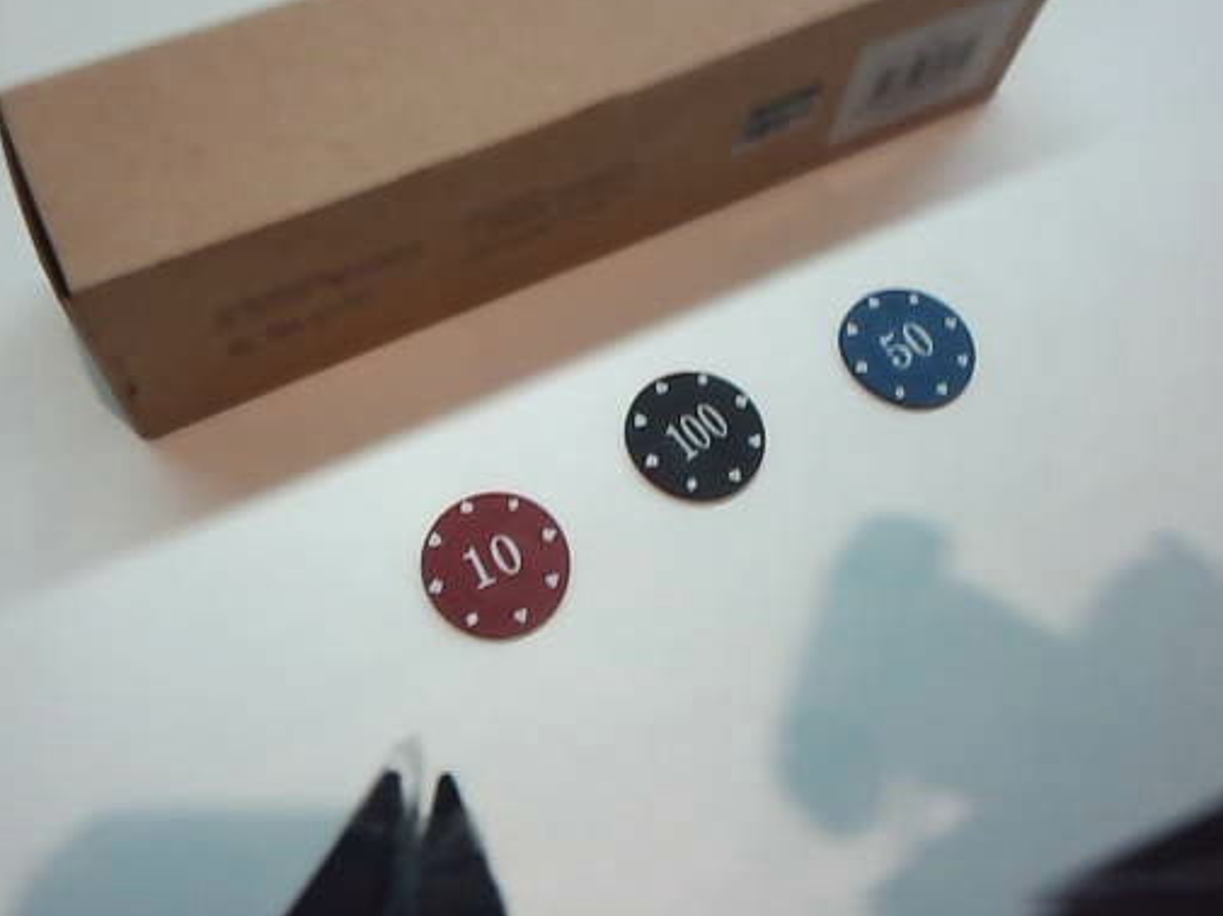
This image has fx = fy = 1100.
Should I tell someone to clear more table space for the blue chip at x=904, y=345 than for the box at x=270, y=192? No.
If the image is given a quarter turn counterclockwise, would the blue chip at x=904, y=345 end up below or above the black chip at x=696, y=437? Above.
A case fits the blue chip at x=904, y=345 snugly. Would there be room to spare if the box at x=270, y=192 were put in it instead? No.
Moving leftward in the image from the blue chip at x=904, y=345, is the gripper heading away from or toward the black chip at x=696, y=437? Toward.
